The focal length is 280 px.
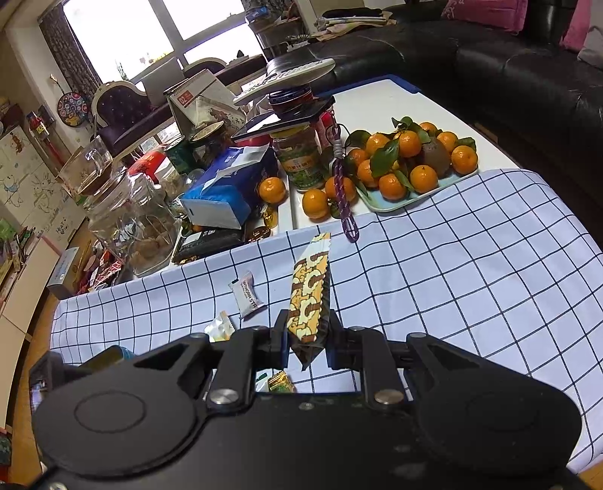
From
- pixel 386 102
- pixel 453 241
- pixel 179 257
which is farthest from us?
pixel 386 102

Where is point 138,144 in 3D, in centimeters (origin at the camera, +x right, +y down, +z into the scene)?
(-146.3, -88.9, 198.3)

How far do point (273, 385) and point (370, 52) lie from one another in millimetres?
1009

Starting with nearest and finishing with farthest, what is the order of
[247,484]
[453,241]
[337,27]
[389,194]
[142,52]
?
[247,484], [453,241], [389,194], [337,27], [142,52]

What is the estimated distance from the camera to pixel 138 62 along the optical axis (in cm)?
194.4

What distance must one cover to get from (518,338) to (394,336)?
0.129 meters

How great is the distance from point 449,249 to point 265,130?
0.298 metres

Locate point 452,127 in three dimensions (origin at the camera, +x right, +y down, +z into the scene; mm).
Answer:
(282, -235, 464)

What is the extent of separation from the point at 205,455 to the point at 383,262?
11.90 inches

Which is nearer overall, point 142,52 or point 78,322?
point 78,322

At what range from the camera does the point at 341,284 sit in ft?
1.071

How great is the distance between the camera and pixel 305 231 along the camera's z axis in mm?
372

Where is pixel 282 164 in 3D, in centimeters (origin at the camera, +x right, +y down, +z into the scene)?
(-4.2, -13.3, 43.5)

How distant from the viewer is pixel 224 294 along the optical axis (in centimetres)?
37.4

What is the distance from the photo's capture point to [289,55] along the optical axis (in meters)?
1.350

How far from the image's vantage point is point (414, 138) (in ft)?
1.129

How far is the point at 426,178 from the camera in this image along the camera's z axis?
13.74 inches

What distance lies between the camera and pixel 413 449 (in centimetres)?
3.9

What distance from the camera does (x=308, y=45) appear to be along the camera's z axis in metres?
1.354

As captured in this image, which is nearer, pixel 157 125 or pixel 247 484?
pixel 247 484

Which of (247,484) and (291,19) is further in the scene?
(291,19)

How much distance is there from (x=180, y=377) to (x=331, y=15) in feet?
5.986

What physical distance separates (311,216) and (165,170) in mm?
454
